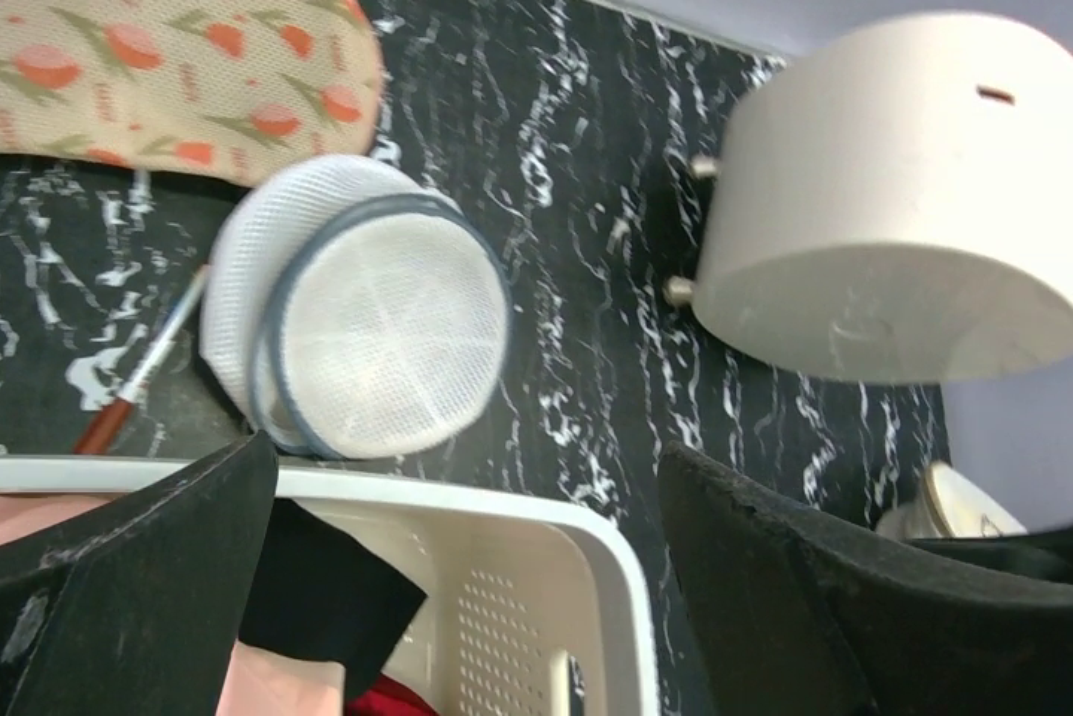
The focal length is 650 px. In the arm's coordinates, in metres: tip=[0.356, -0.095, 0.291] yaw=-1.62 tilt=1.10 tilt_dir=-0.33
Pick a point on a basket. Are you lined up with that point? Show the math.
Basket: pixel (520, 560)
Where the gripper would land if lowered straight down: (255, 456)
Offset right in the image ≈ 0.114 m
Offset up in the image ≈ -0.052 m
Image right, in the arm's axes = (cos(yaw), sin(yaw)) = (cos(-1.62), sin(-1.62)) = (-0.049, -0.999)
Image up, in the arm's axes = (-sin(yaw), cos(yaw)) = (0.999, -0.049)
Move = offset right × image right + offset up × image up = 0.114 × (-0.049, -0.999) + (-0.052) × (0.999, -0.049) = (-0.058, -0.111) m
Target = tip + move = (0.356, -0.095) + (-0.058, -0.111) = (0.298, -0.206) m
Distance to move = √((-0.058)² + (-0.111)²) = 0.125 m
Lined up (within 0.02 m)? 0.125 ≥ 0.02, so no
